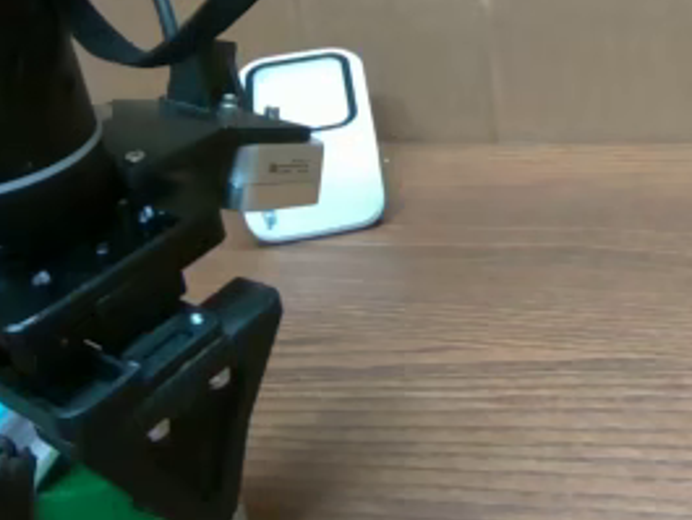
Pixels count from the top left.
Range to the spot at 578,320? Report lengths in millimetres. Estimated at 426 millimetres.
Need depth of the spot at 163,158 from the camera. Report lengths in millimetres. It's roughly 240 millimetres from the lens.
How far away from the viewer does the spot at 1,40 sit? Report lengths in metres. It's 0.199 metres away.
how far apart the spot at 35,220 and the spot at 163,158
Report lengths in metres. They're about 0.037 metres apart.
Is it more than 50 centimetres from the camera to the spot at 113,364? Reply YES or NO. NO
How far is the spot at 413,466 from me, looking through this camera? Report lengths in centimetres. 36.4 centimetres or so.
